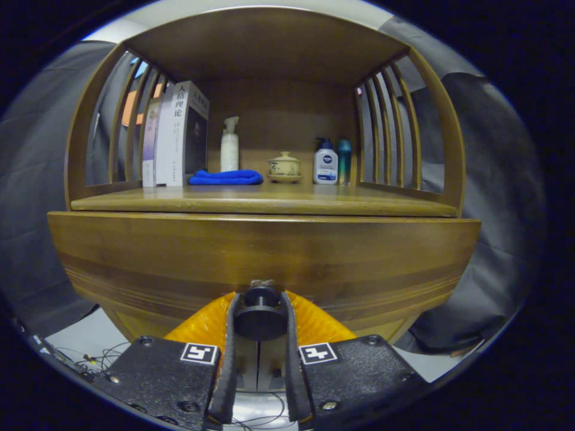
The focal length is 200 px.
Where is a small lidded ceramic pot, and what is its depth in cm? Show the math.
Location: (284, 166)
Edge pixels: (269, 167), (299, 167)
Size in the image = 299 - 269 = 30 px
Physical size ~ 6.9 cm
Distance = focal length * physical size / size in the image = 200 * 6.9 / 30 = 46.0 cm
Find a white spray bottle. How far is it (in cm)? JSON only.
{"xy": [229, 145], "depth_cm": 44.4}
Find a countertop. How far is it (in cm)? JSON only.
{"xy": [264, 203], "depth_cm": 15.2}
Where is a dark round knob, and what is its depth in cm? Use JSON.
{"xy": [260, 311], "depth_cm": 10.7}
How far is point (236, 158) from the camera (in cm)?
45.9
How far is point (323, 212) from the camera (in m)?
0.15
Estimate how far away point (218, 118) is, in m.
0.46
